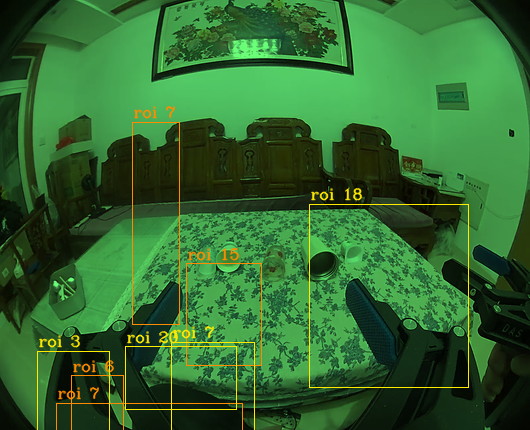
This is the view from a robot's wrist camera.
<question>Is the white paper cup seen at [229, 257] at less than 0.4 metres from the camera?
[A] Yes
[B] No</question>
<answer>[B]</answer>
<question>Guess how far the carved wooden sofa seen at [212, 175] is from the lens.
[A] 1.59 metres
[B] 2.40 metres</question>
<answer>[A]</answer>
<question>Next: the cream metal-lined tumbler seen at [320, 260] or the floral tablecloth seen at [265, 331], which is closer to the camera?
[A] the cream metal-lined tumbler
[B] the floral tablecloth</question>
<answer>[B]</answer>
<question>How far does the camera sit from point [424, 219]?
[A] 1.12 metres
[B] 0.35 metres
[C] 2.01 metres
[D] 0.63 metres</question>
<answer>[A]</answer>
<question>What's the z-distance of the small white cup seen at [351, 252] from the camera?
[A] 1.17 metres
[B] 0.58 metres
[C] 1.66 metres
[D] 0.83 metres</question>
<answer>[B]</answer>
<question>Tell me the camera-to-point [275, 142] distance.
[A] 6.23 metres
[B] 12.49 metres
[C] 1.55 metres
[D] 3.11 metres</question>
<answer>[C]</answer>
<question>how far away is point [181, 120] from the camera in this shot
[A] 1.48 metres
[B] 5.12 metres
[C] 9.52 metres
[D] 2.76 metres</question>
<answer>[A]</answer>
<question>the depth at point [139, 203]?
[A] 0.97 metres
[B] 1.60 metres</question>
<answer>[B]</answer>
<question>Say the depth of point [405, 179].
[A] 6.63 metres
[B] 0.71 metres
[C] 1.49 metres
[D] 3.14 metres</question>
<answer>[C]</answer>
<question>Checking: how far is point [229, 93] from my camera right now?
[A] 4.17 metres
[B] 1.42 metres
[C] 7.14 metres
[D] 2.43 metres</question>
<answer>[B]</answer>
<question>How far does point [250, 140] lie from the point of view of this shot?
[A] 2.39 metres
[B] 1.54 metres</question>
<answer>[B]</answer>
